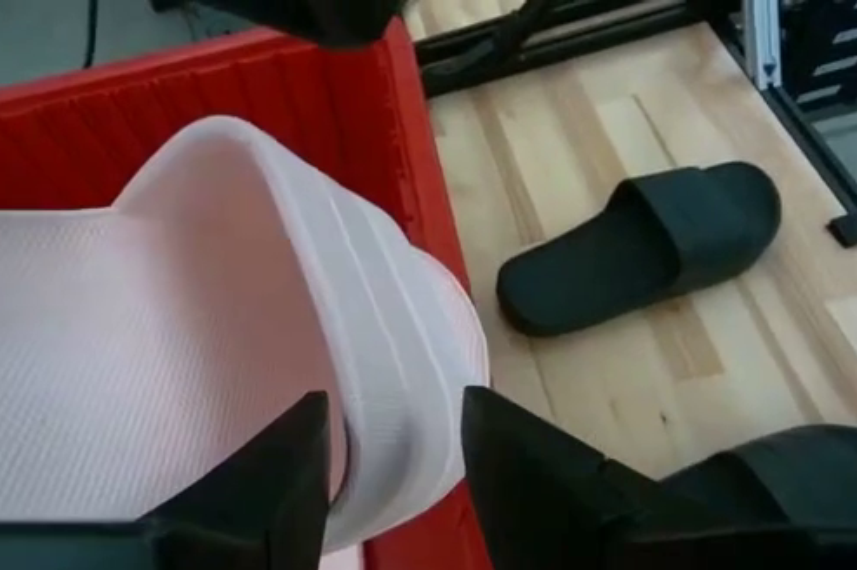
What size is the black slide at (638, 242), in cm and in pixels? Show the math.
Physical span: about 23.8 cm
Edge pixels: (497, 291), (778, 195)
Span in pixels = sqrt((778 - 497)^2 + (291 - 195)^2) = 297 px
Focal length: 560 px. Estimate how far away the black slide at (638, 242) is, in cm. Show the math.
Depth = focal length * physical span / span in pixels = 560 * 23.8 / 297 = 44.9 cm
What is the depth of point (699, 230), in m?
0.429
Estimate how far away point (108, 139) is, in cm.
45.9
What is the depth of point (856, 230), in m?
0.452
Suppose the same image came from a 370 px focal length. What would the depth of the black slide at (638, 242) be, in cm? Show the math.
Depth = focal length * physical span / span in pixels = 370 * 23.8 / 297 = 29.6 cm
